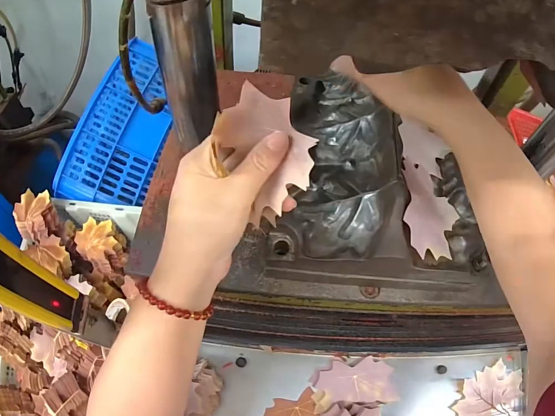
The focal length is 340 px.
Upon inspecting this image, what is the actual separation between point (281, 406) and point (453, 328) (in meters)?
0.218

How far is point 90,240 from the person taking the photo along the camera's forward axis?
0.571m

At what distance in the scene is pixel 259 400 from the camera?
0.350 metres

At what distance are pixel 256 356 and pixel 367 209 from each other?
0.227 metres

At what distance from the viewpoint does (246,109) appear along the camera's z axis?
22.1cm

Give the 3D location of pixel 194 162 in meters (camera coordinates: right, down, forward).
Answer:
(-0.056, -0.031, 0.223)

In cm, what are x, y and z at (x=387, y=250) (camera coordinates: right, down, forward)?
(8.3, 3.3, 24.7)

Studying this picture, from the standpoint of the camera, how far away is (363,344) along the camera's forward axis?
34.0 centimetres

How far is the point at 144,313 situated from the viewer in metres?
0.202

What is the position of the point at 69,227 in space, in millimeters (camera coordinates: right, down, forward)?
(-420, 34, 587)

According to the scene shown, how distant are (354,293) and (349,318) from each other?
0.051 m

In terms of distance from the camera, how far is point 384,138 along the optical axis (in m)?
0.290

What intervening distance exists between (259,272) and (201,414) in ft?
0.541

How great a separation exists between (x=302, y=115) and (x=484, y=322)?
0.311 metres

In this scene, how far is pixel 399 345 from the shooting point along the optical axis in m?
0.339

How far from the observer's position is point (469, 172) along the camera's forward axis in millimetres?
214

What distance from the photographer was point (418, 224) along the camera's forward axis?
0.260 meters
